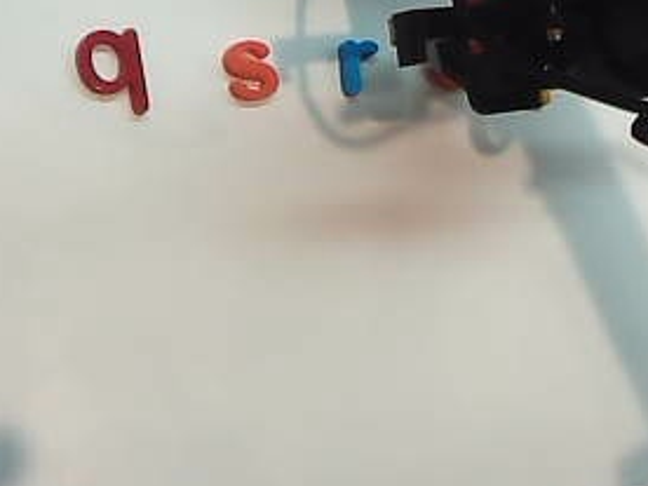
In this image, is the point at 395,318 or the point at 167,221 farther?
the point at 395,318

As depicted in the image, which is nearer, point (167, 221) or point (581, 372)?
point (167, 221)

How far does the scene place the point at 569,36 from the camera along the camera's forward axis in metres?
0.348

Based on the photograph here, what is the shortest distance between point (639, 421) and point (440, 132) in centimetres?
16.3

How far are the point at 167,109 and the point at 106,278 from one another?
6.8cm

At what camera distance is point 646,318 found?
0.493 metres

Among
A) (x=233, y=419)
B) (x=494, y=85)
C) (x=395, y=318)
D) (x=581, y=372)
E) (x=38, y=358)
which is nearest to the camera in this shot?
(x=494, y=85)

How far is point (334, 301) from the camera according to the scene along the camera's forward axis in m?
0.431

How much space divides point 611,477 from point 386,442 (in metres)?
0.114

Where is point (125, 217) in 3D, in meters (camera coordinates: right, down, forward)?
(-0.073, -0.010, 0.401)

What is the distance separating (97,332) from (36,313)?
22mm

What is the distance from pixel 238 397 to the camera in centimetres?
41.2

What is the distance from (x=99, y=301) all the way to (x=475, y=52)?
6.36 inches

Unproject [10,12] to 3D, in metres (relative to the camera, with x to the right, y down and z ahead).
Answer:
(-0.112, -0.083, 0.391)

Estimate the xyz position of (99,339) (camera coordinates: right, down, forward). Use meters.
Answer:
(-0.080, 0.034, 0.394)

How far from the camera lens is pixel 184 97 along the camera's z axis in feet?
1.356

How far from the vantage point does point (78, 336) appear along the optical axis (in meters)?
0.391

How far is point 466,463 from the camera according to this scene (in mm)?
448

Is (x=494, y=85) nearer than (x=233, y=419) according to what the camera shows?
Yes

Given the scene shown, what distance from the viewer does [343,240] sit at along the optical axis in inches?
17.12

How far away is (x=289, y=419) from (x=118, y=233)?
3.81 inches

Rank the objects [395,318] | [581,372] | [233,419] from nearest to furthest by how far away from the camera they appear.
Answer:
1. [233,419]
2. [395,318]
3. [581,372]

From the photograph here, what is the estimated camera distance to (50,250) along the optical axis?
1.278ft
